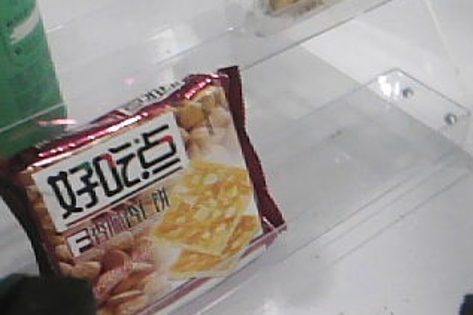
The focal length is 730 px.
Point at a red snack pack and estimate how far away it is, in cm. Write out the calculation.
Pixel: (145, 205)
Endpoints: (36, 257), (256, 153)
Size in pixels = √((256 - 36)² + (257 - 153)²) = 243 px
Physical size ≈ 13.9 cm
Distance from the camera = focal length × physical size / size in pixels = 730 × 13.9 / 243 = 41.8 cm
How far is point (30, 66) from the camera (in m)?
0.37
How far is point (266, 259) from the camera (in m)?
0.48
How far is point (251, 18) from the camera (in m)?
0.48
